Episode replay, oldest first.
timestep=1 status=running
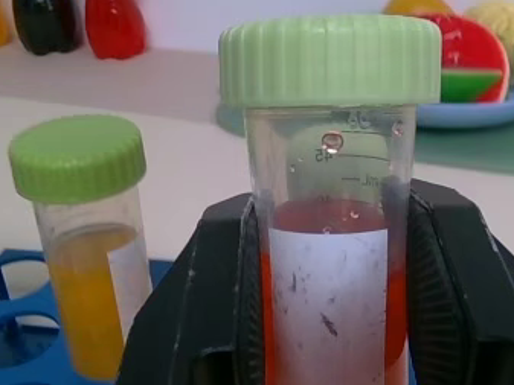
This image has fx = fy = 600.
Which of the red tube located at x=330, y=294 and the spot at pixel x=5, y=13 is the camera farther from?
It's the spot at pixel x=5, y=13.

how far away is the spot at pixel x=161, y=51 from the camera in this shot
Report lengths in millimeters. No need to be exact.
It's roughly 692 mm from the lens.

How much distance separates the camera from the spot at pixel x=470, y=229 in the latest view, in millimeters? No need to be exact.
82 mm or so.

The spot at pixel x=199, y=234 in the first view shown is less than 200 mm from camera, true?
yep

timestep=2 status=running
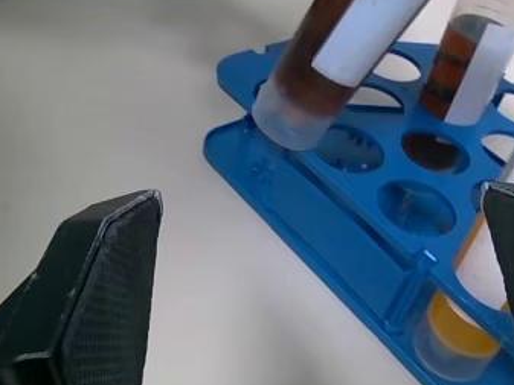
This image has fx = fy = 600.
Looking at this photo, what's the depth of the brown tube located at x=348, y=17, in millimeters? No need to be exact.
About 174 mm from the camera.

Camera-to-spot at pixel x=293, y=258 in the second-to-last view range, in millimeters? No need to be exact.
Around 88 mm.

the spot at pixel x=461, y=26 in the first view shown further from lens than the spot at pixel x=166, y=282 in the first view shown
yep

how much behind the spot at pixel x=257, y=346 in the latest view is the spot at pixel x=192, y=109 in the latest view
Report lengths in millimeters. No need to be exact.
That's about 82 mm.

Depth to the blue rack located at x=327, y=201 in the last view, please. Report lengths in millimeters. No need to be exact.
209 mm from the camera.

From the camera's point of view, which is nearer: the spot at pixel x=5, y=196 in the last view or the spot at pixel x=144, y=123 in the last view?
The closer one is the spot at pixel x=5, y=196 in the last view.

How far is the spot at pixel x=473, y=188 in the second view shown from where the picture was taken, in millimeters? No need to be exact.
Approximately 212 mm.

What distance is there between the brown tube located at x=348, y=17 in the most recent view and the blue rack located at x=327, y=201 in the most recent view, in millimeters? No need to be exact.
It comes to 64 mm.

